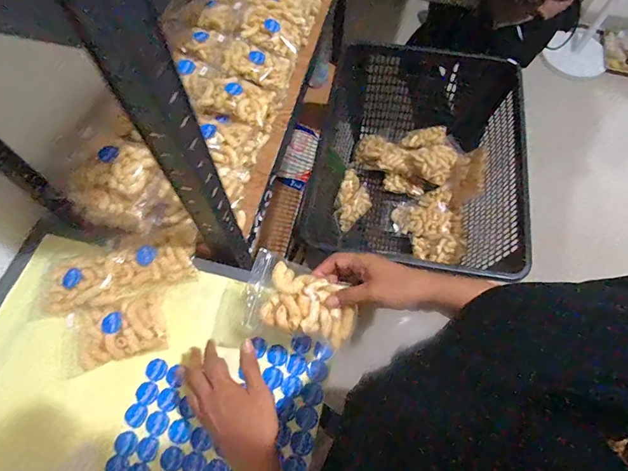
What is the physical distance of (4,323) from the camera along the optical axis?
53.2cm

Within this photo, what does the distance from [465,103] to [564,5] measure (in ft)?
0.99

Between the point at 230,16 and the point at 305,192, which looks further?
the point at 305,192

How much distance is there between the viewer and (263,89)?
0.67 meters

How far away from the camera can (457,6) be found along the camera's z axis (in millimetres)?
995

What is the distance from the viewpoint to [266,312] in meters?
0.46

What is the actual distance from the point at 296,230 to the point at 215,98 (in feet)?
1.48

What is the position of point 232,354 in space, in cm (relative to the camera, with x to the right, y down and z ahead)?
(-10.9, 16.0, 52.9)

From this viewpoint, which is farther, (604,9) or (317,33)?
(604,9)

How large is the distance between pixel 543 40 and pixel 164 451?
1.26 meters

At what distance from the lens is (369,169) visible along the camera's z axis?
3.380ft

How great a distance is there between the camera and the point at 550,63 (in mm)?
1641

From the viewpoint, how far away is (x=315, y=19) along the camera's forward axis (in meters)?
0.82

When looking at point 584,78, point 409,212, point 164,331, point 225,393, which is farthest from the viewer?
point 584,78

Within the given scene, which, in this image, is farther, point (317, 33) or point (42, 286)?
point (317, 33)

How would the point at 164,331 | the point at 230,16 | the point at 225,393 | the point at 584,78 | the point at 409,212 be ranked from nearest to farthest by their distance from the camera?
the point at 225,393 → the point at 164,331 → the point at 230,16 → the point at 409,212 → the point at 584,78

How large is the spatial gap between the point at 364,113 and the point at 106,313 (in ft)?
2.60

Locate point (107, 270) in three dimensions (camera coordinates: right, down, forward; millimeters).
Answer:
(-287, 49, 550)

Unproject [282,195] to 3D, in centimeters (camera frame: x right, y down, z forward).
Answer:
(-8.2, -10.7, 104.5)

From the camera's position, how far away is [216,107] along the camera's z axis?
0.65m

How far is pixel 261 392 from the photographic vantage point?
42.0 cm

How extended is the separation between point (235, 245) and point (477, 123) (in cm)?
67.6

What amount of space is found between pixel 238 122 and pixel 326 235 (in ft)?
1.46
